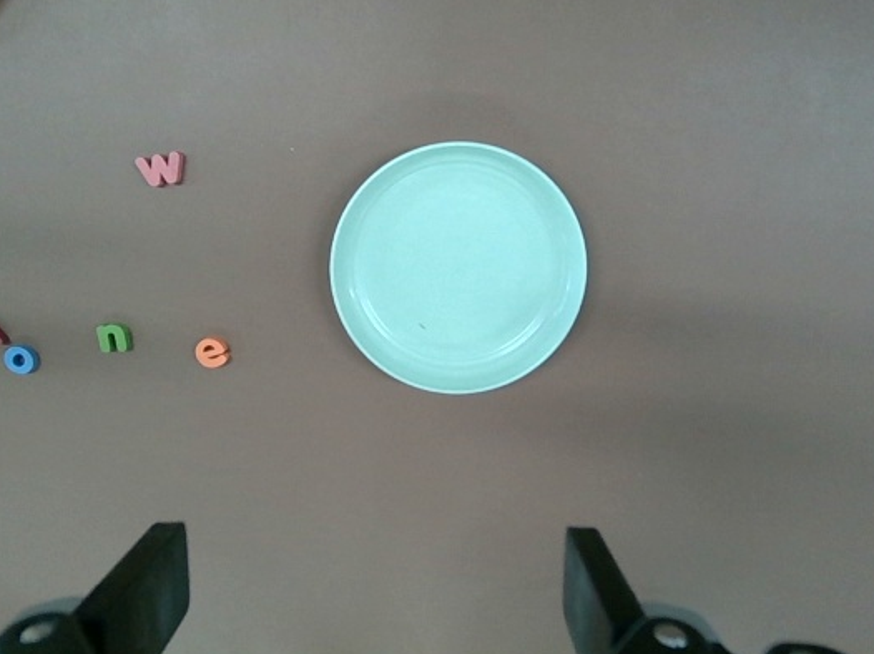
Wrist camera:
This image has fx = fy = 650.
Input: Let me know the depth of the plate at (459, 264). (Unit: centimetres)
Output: The camera is 51.6 cm from the plate at (459, 264).
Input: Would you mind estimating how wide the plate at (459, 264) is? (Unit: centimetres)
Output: 19.6 cm
